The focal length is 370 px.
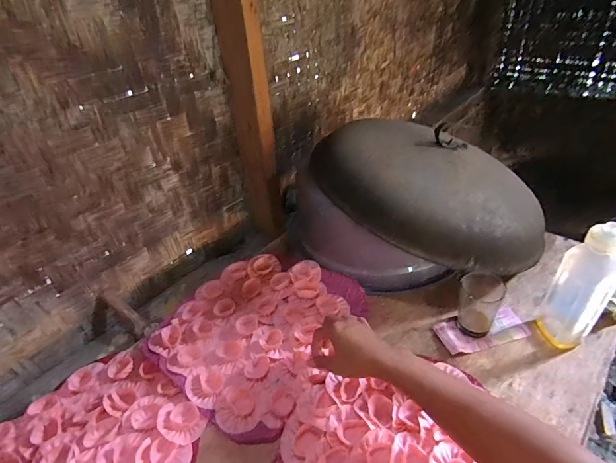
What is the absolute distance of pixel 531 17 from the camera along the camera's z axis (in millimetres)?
1574

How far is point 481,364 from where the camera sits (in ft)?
1.909

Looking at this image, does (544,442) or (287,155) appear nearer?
(544,442)

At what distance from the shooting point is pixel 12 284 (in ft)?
2.177

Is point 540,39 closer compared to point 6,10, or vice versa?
point 6,10

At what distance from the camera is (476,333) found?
24.05 inches

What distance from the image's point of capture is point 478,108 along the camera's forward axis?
5.172 feet

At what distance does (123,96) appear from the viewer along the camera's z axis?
26.82 inches

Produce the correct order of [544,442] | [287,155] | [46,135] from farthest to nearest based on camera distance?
[287,155]
[46,135]
[544,442]

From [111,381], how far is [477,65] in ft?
6.136

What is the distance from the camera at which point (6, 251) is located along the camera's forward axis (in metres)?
0.638

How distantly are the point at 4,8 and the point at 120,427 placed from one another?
623mm

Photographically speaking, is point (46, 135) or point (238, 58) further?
point (238, 58)

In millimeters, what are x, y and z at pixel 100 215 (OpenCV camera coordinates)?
(-413, -31, 738)

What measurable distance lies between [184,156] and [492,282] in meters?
0.663

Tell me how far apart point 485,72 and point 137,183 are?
5.413 ft

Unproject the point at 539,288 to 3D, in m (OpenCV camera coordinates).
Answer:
(0.420, 0.104, 0.670)

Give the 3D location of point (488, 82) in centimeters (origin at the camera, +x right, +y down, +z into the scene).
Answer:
(84.7, -69.9, 173.4)

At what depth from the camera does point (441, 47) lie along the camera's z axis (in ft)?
4.814

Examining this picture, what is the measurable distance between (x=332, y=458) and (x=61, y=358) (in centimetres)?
62.5

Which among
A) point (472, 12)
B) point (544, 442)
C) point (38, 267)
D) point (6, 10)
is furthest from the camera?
point (472, 12)

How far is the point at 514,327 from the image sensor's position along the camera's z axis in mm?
625

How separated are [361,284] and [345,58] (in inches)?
26.66
